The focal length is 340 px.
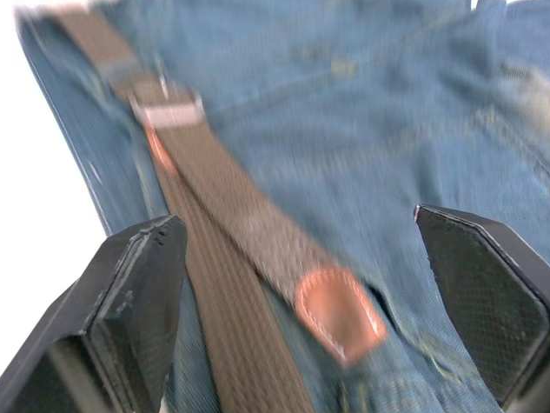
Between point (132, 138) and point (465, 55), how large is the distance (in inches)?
9.41

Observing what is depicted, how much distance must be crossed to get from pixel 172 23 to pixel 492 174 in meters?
0.255

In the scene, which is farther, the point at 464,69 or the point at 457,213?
the point at 464,69

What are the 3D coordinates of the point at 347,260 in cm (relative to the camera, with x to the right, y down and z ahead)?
(3.3, 2.5, 15.7)

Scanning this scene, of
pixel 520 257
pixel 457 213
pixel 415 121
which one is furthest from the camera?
pixel 415 121

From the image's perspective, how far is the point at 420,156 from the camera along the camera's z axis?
205 millimetres

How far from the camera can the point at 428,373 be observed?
12.5 centimetres

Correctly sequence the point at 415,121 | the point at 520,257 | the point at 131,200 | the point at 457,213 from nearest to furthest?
1. the point at 520,257
2. the point at 457,213
3. the point at 131,200
4. the point at 415,121

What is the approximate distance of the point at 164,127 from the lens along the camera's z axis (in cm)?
19.7

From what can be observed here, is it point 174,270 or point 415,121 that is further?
point 415,121

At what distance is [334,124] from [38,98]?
0.661 feet

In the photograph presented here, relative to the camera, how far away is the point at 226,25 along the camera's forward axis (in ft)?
0.896

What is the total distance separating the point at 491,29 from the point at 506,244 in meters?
0.254

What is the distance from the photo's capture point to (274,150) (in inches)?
7.98

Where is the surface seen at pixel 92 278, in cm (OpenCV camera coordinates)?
(-3.4, 1.3, 6.3)

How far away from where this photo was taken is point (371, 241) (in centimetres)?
16.8

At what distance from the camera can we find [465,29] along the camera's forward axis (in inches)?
10.05

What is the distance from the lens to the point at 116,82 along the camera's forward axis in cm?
22.6

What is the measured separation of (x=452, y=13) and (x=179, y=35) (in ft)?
0.702

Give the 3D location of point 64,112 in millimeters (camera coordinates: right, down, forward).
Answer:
(-136, -61, 220)

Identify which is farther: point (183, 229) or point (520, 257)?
point (183, 229)

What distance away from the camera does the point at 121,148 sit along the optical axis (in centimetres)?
19.7
